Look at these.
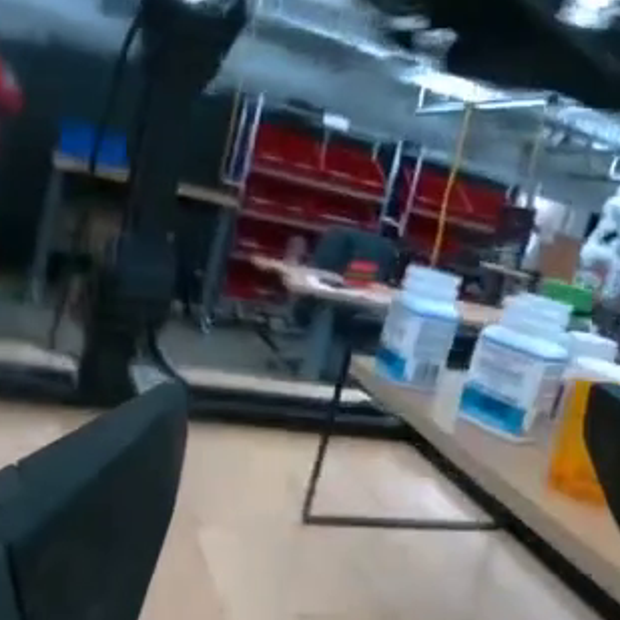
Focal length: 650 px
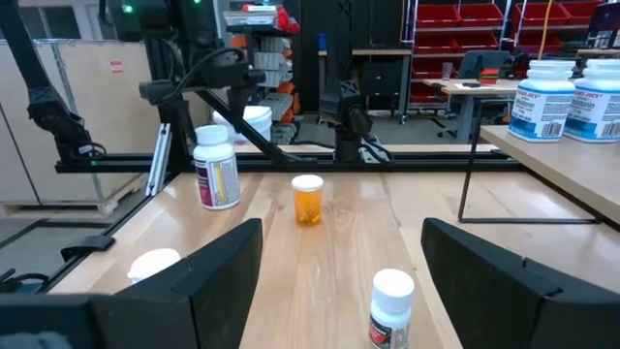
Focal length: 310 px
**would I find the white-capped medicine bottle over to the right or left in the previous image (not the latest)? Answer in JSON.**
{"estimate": "right"}

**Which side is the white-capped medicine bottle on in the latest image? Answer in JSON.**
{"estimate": "left"}

